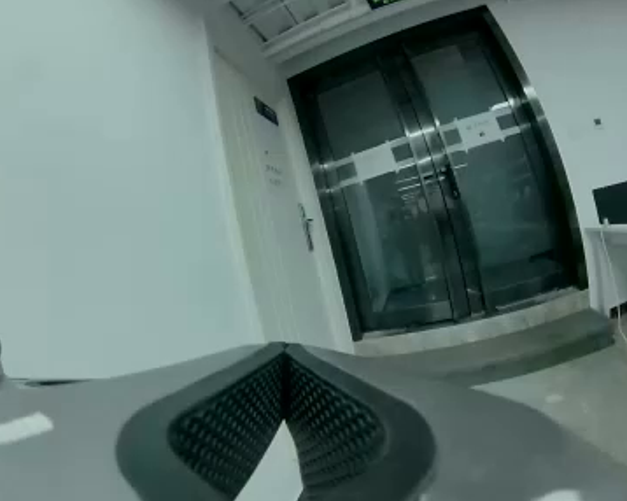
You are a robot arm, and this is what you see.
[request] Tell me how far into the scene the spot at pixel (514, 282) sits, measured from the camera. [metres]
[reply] 1.83 m
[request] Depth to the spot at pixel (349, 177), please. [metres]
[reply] 2.17 m
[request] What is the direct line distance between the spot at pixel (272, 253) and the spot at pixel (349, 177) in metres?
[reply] 1.16 m
